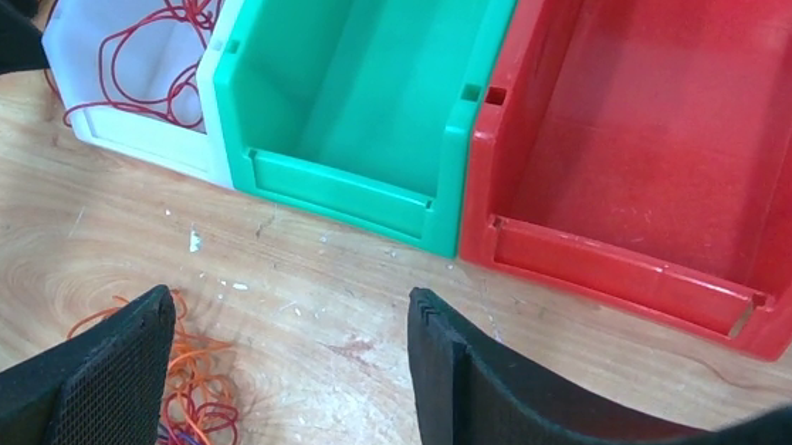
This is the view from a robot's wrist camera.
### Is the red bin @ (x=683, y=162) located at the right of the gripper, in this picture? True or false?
true

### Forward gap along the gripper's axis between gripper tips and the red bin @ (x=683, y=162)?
0.112 m

